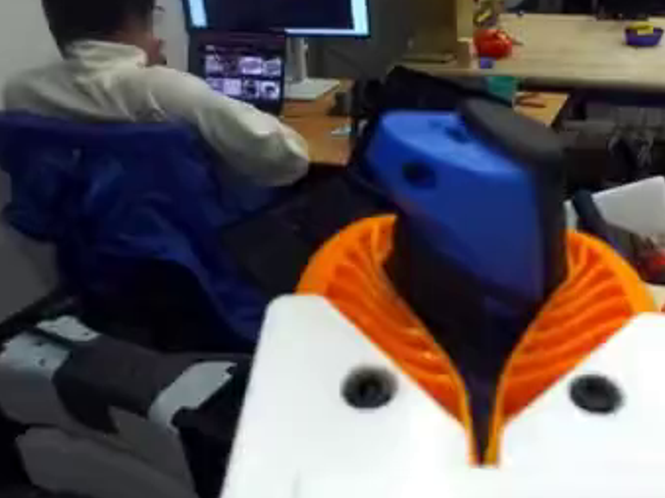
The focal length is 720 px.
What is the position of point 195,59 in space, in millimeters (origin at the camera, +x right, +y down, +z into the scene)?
(-388, -547, 2127)

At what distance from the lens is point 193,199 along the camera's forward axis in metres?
1.52

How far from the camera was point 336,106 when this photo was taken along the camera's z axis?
192.6 centimetres

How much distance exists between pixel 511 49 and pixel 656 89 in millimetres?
586

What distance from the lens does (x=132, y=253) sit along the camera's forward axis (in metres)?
1.51

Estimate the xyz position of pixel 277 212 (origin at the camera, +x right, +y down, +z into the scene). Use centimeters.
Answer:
(-8.6, -6.0, 119.3)

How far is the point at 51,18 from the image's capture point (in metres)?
1.60

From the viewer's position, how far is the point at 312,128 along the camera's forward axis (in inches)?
72.70

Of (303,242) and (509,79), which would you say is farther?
(509,79)

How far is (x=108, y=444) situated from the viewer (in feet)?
1.73

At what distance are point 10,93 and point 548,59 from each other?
1.56 m

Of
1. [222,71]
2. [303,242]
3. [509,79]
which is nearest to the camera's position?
[303,242]

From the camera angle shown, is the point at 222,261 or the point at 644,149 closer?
the point at 222,261

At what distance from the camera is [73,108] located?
154.0 cm

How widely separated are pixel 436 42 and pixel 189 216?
50.02 inches

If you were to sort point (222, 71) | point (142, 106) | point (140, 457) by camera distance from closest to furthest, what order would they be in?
point (140, 457)
point (142, 106)
point (222, 71)

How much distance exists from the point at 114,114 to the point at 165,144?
0.439 feet

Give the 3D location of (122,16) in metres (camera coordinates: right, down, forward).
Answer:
(-0.435, -0.491, 1.576)

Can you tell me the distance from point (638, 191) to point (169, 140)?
0.89 metres

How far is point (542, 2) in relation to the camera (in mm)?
5091

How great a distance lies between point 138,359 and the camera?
0.51 m

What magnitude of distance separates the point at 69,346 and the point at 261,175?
104.9 cm
